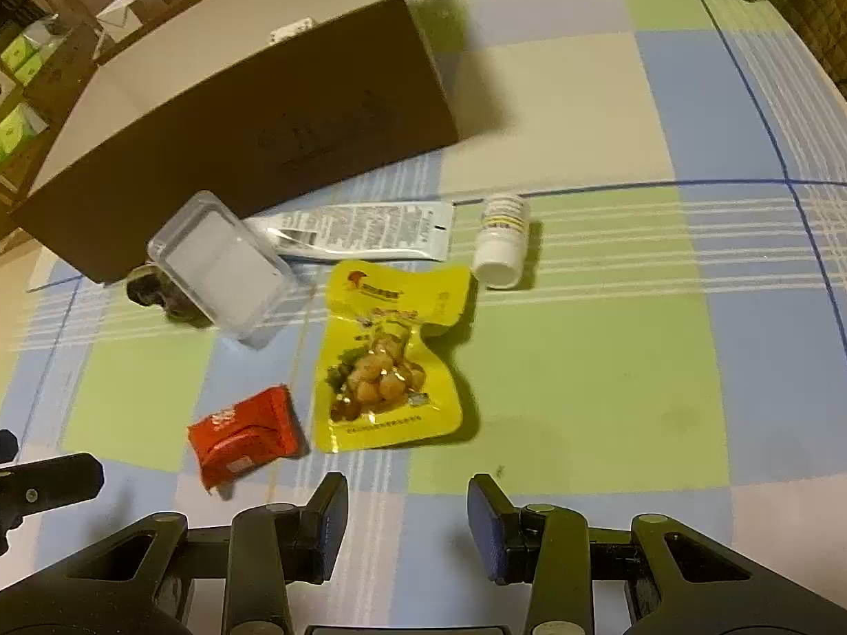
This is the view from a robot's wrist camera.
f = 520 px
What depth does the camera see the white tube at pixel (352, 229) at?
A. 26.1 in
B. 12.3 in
B. 12.3 in
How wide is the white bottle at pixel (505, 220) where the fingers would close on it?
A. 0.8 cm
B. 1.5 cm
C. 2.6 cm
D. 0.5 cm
C. 2.6 cm
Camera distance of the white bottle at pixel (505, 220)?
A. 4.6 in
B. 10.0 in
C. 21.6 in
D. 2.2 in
B. 10.0 in
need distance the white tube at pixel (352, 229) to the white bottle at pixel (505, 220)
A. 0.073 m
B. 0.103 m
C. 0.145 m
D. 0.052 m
B. 0.103 m
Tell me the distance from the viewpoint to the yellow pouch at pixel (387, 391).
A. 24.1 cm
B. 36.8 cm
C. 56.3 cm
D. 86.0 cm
A. 24.1 cm
